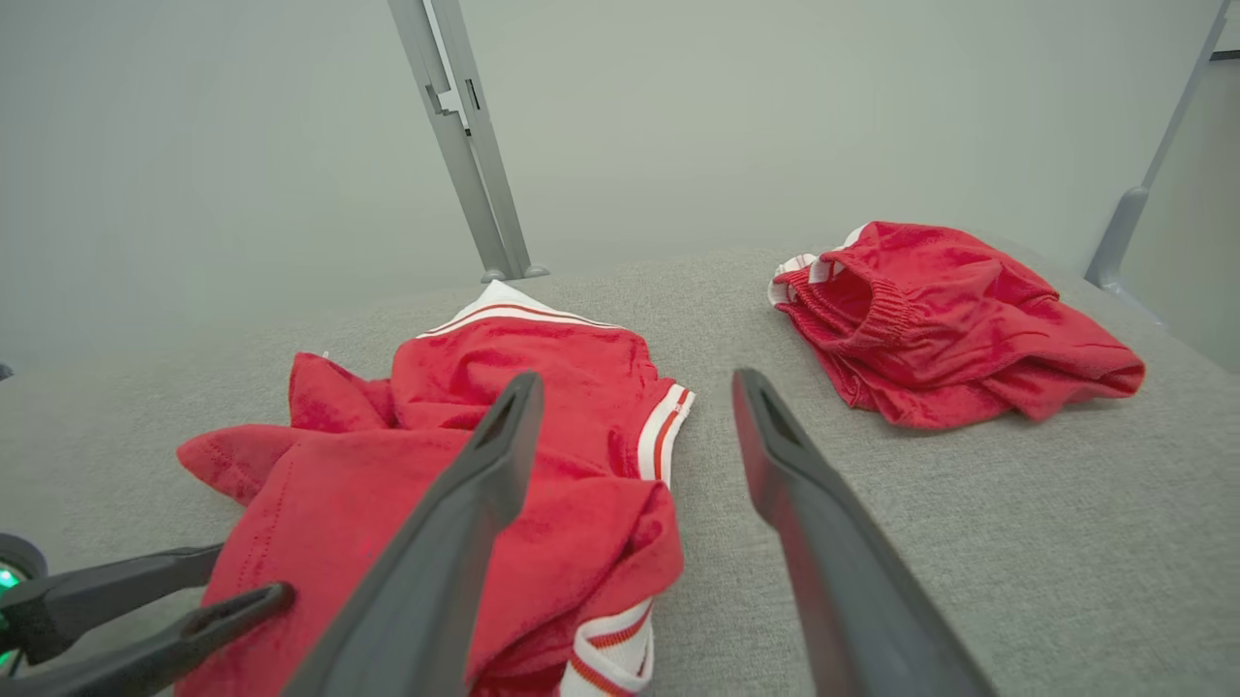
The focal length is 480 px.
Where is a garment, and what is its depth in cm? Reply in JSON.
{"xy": [941, 330], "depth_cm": 22.6}
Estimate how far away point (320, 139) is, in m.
0.629
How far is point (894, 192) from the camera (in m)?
0.675
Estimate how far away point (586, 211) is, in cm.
68.9
